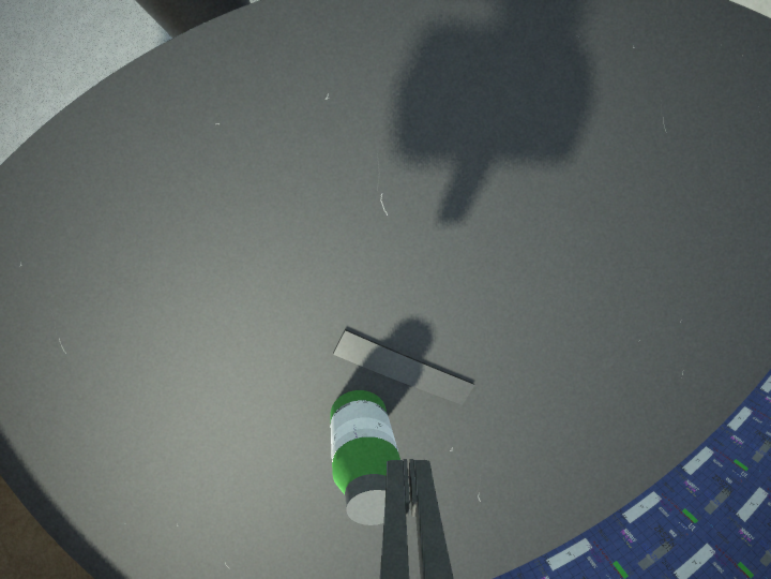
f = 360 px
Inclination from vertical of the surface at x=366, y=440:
0°
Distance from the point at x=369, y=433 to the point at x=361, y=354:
2.4 inches
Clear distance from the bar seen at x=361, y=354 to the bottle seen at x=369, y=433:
0.7 inches
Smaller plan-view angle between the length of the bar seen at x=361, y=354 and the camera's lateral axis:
28°
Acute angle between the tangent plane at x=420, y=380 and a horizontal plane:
0°
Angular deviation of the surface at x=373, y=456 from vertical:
24°
